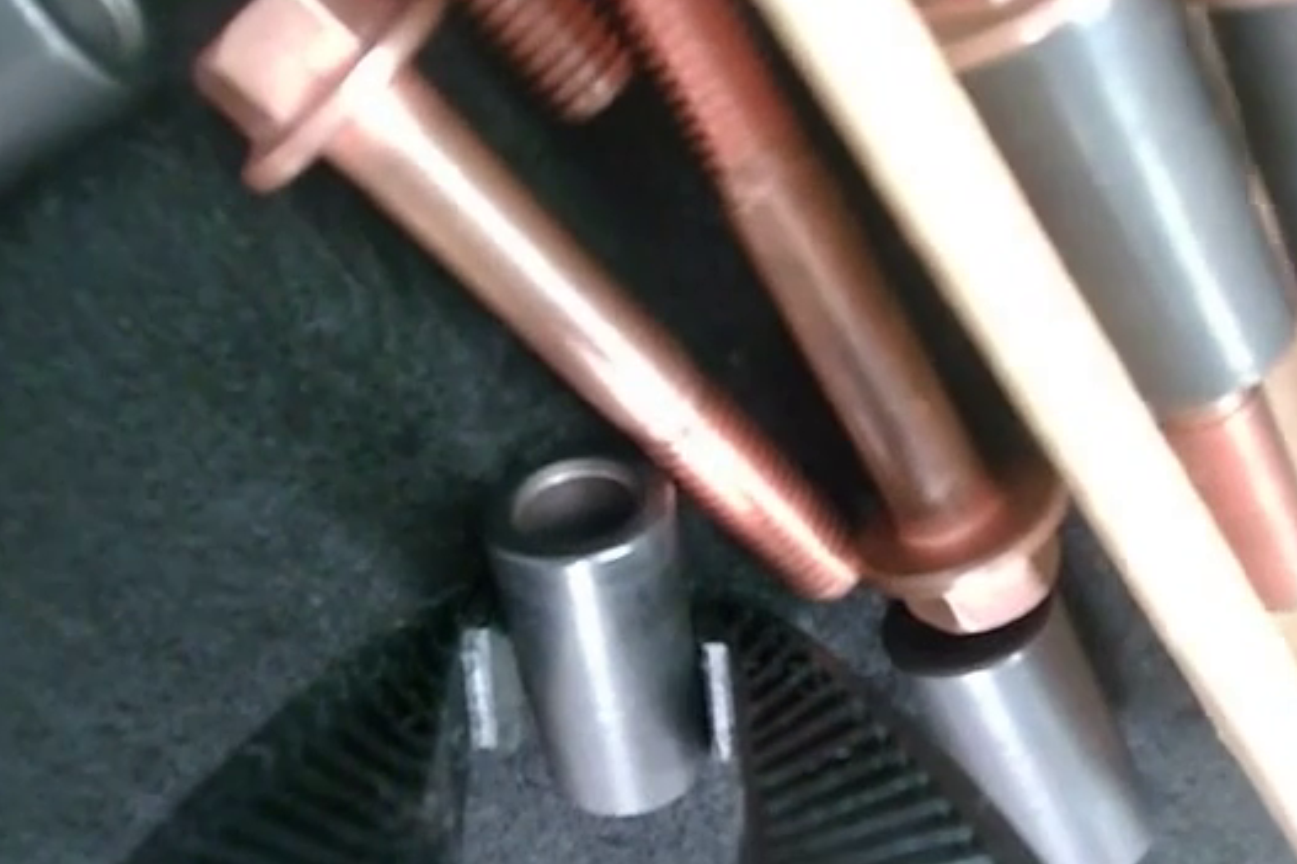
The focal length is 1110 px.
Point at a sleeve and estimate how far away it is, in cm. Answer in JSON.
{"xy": [579, 564], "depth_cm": 10.8}
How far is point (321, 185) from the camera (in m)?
0.108
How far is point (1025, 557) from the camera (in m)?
0.123
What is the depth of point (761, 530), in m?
0.124
